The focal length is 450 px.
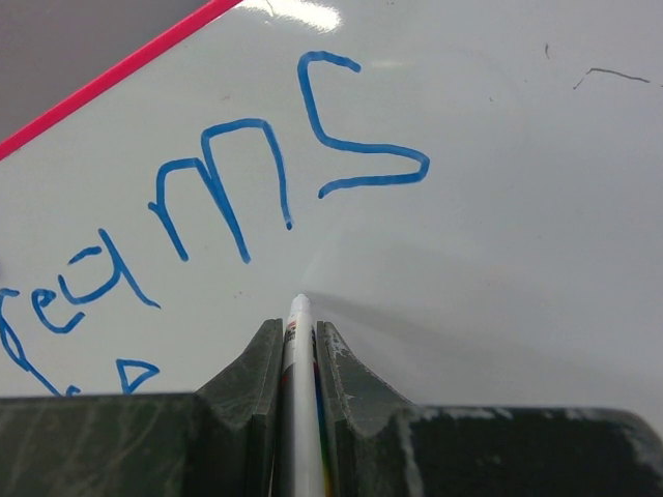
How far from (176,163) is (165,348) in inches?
3.42

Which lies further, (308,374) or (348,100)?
(348,100)

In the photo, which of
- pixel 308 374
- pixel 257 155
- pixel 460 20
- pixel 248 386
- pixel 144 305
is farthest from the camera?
pixel 144 305

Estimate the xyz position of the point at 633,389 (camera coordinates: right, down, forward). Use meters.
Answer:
(0.120, 0.056, 0.183)

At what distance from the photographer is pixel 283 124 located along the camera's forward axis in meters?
0.169

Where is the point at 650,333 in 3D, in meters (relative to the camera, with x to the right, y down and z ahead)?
(0.121, 0.033, 0.175)

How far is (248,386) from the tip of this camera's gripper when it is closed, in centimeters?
6.1

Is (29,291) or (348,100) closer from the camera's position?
(348,100)

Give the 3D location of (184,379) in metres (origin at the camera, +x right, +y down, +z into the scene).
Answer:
(-0.070, 0.062, 0.209)

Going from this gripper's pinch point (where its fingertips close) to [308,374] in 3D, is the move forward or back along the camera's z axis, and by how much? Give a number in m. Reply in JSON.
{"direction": "back", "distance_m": 0.041}

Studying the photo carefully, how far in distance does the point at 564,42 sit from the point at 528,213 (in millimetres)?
57

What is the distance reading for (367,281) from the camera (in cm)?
18.4

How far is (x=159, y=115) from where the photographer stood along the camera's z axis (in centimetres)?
17.3

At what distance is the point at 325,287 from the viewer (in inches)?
7.35

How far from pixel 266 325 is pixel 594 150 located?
12.6 cm

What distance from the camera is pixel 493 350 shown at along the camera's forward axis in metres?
0.185

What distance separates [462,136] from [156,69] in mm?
117

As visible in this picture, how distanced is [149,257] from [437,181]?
4.88 inches

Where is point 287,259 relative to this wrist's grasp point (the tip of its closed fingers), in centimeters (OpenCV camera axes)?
(-0.9, -2.4, 3.7)

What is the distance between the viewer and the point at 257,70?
16.4cm

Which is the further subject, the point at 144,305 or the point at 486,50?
the point at 144,305

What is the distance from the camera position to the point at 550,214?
0.550 ft

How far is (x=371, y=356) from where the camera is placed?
19.3 cm

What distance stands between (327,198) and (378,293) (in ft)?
0.144

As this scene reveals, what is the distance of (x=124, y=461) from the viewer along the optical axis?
31 mm

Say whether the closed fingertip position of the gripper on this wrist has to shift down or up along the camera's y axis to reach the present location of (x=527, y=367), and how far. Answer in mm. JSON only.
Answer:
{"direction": "down", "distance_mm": 20}

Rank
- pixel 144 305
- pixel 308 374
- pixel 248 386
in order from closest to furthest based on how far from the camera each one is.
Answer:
pixel 248 386 → pixel 308 374 → pixel 144 305
